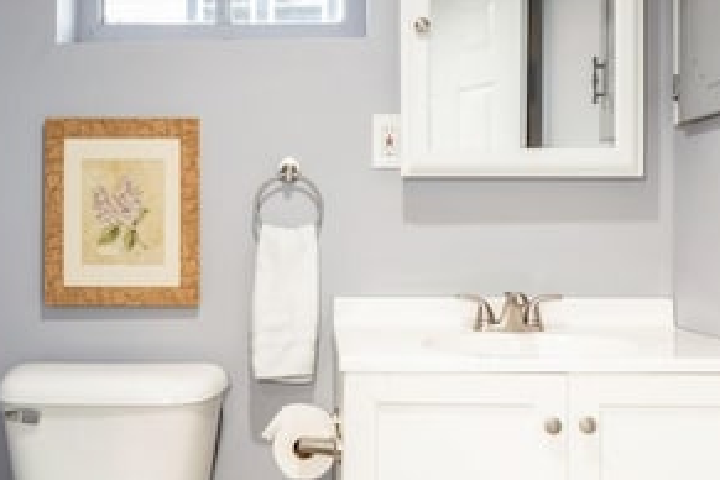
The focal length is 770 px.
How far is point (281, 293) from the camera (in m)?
1.803
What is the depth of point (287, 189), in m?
1.865
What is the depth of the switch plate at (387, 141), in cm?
184.7
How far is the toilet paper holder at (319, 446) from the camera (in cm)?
160.3
